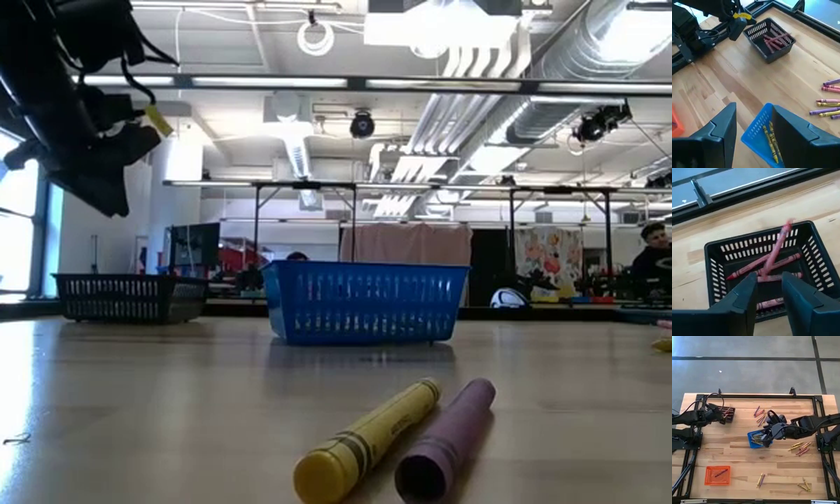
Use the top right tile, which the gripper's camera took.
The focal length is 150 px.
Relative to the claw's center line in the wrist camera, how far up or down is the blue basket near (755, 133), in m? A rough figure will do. The blue basket near (755, 133) is 0.20m down.
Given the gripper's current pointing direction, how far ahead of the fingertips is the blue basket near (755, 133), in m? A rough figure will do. 0.22m from the fingertips.
